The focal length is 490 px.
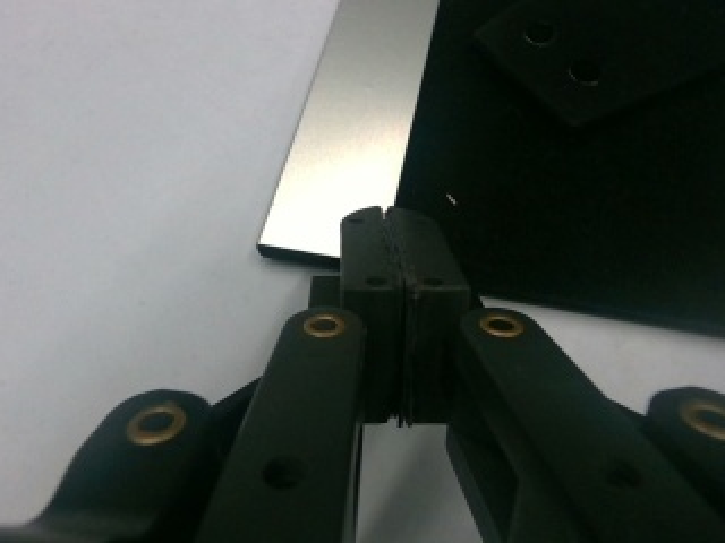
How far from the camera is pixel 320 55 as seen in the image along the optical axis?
0.142 m

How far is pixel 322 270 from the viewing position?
0.372 feet

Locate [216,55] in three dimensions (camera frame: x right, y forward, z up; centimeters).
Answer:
(-4.3, 14.4, 6.4)

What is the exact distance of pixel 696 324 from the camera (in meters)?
0.105

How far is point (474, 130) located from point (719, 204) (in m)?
0.059

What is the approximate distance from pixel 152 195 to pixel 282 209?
34 millimetres

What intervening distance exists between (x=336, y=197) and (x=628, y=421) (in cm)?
8.2

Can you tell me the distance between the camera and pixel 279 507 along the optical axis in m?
0.046

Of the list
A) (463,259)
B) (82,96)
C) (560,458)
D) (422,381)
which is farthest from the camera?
(82,96)

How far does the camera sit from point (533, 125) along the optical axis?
0.394 feet

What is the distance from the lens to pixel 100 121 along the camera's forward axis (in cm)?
13.4

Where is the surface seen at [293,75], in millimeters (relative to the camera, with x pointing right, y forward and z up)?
(-20, 139, 56)

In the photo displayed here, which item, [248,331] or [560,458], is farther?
[248,331]

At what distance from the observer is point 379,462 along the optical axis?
9.5 centimetres

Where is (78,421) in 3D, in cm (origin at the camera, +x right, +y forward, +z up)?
(-5.9, 10.0, -3.1)

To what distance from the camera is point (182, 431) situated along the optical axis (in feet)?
0.190

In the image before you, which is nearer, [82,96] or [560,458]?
[560,458]

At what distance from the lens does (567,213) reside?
0.106 meters

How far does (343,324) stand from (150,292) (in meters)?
0.058

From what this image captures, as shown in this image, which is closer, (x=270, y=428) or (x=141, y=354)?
(x=270, y=428)

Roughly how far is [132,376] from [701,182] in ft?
0.455

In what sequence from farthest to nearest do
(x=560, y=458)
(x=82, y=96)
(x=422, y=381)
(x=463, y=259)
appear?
(x=82, y=96) → (x=463, y=259) → (x=422, y=381) → (x=560, y=458)

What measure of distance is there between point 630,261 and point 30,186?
0.149 metres
